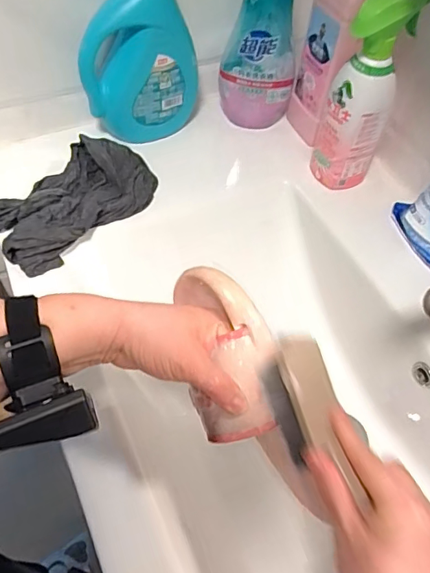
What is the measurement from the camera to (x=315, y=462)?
34.1 cm

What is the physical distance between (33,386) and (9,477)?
0.94 meters

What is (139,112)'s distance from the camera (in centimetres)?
62.0

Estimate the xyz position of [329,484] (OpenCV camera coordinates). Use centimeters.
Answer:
(8.0, 13.9, 33.3)

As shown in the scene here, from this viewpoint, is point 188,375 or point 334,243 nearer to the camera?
point 188,375

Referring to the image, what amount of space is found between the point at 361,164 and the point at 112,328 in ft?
1.38

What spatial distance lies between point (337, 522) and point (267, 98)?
542 mm

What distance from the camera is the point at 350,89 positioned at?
0.54m

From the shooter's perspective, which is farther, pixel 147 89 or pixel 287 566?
pixel 147 89

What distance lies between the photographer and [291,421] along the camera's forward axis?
1.174 ft

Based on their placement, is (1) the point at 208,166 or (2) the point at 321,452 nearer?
(2) the point at 321,452

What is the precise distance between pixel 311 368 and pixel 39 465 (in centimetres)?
98.1

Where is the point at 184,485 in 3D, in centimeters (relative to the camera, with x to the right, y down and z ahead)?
(-3.3, 21.4, 51.4)

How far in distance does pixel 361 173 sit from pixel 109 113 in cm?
34.1

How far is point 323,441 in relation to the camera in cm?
34.3

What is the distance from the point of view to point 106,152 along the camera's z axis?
1.898ft

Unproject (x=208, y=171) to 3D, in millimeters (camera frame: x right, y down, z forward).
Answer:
(-10, -166, 689)

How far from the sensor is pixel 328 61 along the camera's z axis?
59.3 cm

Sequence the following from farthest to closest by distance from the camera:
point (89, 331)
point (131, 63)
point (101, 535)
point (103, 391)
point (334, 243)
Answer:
point (334, 243) → point (131, 63) → point (103, 391) → point (101, 535) → point (89, 331)

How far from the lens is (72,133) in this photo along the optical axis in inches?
26.08

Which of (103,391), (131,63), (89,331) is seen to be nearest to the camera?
(89,331)

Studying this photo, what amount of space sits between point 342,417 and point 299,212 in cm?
37.2

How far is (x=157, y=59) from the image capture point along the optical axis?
0.58 m
